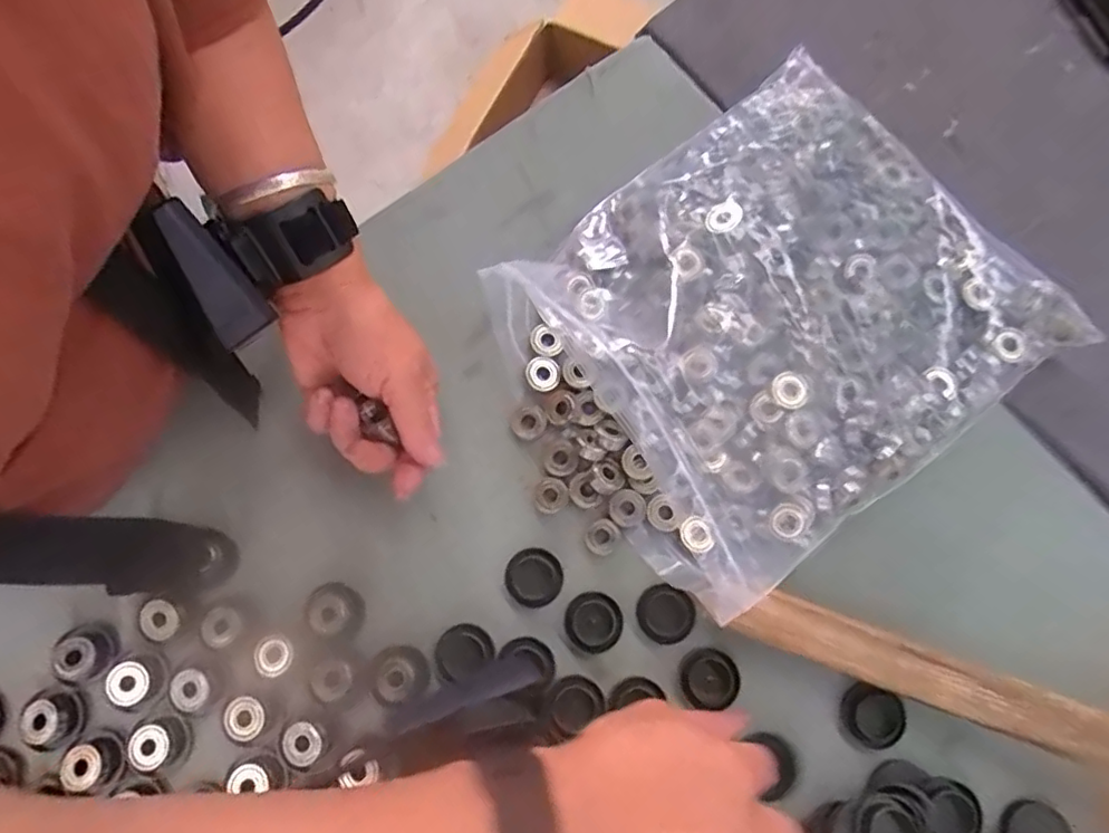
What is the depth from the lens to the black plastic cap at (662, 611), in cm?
36.6
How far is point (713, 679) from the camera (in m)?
0.359
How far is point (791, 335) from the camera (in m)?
0.354
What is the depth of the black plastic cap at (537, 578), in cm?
37.1
